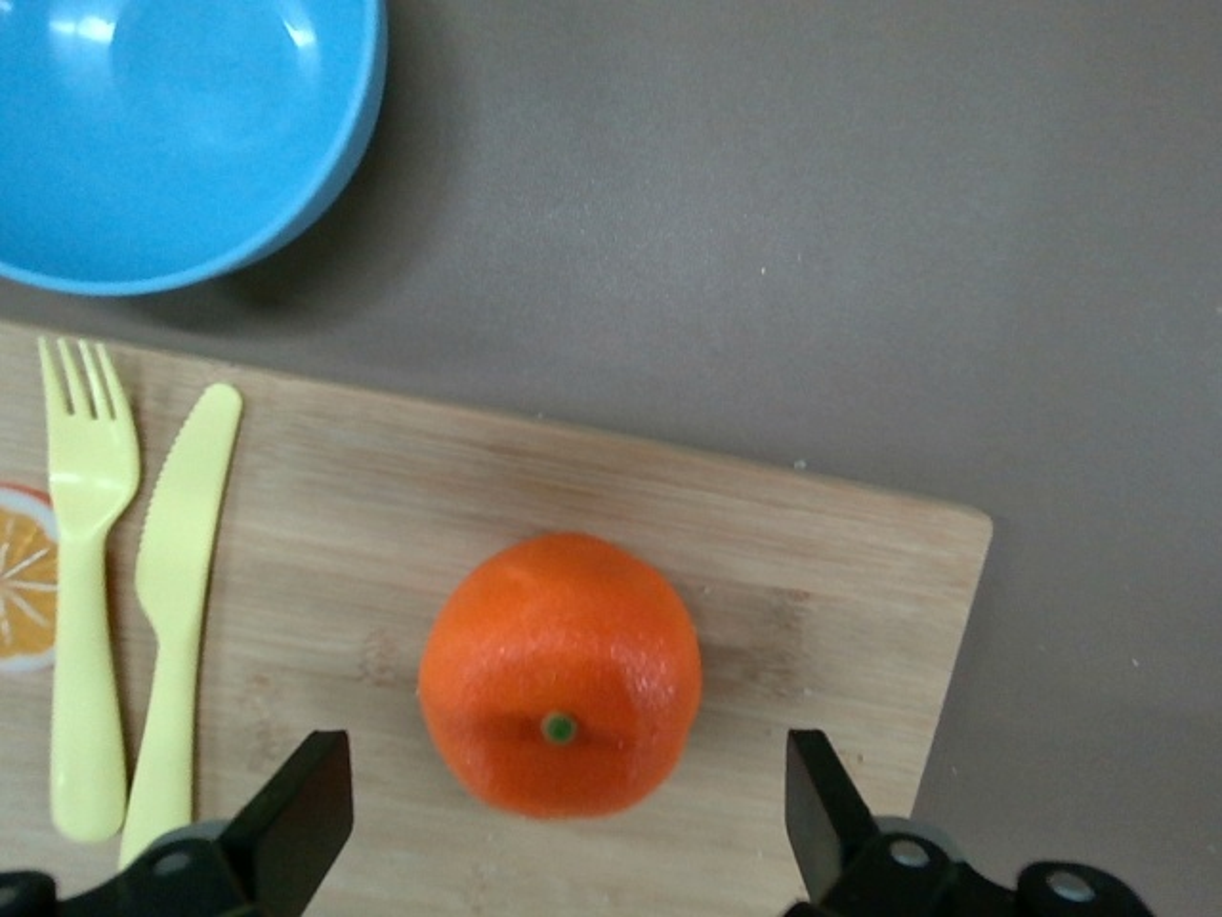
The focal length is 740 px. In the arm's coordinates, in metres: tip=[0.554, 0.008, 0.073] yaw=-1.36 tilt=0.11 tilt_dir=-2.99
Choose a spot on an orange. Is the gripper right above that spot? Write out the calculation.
Orange: pixel (558, 675)
Spot straight below the gripper: (573, 722)
Error right in the image ~ -0.003 m
Error up in the image ~ 0.011 m
Image right, in the arm's axes = (cos(yaw), sin(yaw)) = (cos(-1.36), sin(-1.36)) = (0.209, -0.978)
Image up, in the arm's axes = (-sin(yaw), cos(yaw)) = (0.978, 0.209)
Move = error right * image right + error up * image up = -0.003 * (0.209, -0.978) + 0.011 * (0.978, 0.209) = (0.010, 0.005) m
Target = tip + move = (0.554, 0.008) + (0.010, 0.005) = (0.564, 0.013) m
Length of the move = sqrt(0.010**2 + 0.005**2) = 0.011 m
Lined up (within 0.02 m)? 0.011 < 0.02, so yes
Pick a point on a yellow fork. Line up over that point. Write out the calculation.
Yellow fork: pixel (86, 612)
Spot straight below the gripper: (573, 722)
Error right in the image ~ -0.150 m
Error up in the image ~ 0.008 m
Image right, in the arm's axes = (cos(yaw), sin(yaw)) = (cos(-1.36), sin(-1.36)) = (0.209, -0.978)
Image up, in the arm's axes = (-sin(yaw), cos(yaw)) = (0.978, 0.209)
Move = error right * image right + error up * image up = -0.150 * (0.209, -0.978) + 0.008 * (0.978, 0.209) = (-0.024, 0.148) m
Target = tip + move = (0.554, 0.008) + (-0.024, 0.148) = (0.530, 0.156) m
Length of the move = sqrt((-0.024)**2 + 0.148**2) = 0.150 m
Lined up already (within 0.02 m)? 0.150 >= 0.02, so no
